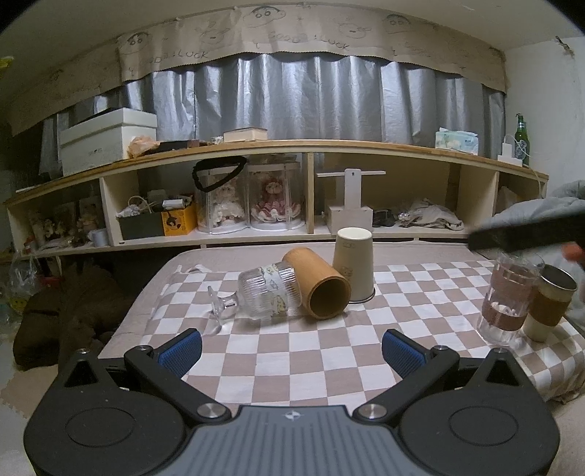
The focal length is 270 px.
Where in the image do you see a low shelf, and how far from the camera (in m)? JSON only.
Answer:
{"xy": [292, 146], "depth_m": 0.722}

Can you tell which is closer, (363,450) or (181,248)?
(363,450)

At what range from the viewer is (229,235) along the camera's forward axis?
2.779ft

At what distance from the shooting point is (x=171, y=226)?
0.86 metres

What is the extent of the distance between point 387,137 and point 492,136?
2.019 ft

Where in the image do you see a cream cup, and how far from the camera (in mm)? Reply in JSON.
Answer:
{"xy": [353, 267], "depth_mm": 413}

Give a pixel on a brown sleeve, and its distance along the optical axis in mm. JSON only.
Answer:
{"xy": [503, 319], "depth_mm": 285}

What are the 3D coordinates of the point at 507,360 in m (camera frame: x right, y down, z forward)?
(0.078, 0.033, 0.071)

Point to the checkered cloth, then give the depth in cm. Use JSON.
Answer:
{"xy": [292, 351], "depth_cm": 33.4}

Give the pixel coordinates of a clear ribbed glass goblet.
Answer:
(263, 294)

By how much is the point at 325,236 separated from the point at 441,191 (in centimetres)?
63.1

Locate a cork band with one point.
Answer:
(548, 304)

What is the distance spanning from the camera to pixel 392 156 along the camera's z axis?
38.24 inches

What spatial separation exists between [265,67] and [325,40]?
0.27 m

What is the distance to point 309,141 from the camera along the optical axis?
28.23 inches

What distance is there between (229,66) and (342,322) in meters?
1.05

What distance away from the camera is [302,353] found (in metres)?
0.33

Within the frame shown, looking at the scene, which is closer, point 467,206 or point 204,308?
point 204,308

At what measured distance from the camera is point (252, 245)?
33.17 inches

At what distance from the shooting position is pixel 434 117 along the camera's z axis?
3.132ft

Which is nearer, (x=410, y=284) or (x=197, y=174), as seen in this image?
(x=410, y=284)

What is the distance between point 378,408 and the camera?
0.200 ft

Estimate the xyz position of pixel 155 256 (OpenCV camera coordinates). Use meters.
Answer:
(-0.483, -0.035, 0.885)
